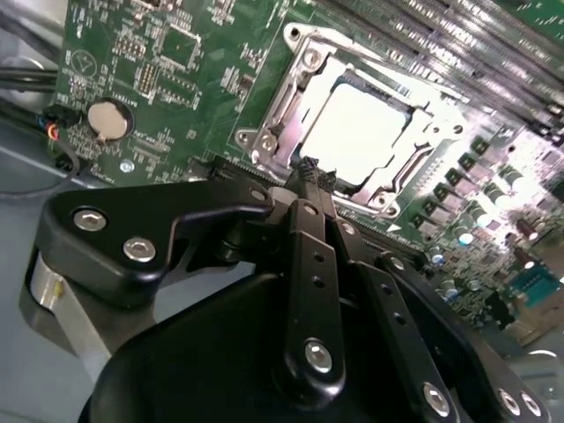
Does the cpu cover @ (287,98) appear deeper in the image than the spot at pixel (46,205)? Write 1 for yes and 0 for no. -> 1
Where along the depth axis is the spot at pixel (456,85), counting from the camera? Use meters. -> 0.164 m
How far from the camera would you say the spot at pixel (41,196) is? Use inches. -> 6.9 in
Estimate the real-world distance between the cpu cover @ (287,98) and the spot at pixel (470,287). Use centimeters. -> 17.3 cm
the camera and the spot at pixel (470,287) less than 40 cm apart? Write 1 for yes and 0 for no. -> 1
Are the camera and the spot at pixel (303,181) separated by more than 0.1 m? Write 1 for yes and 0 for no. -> 1
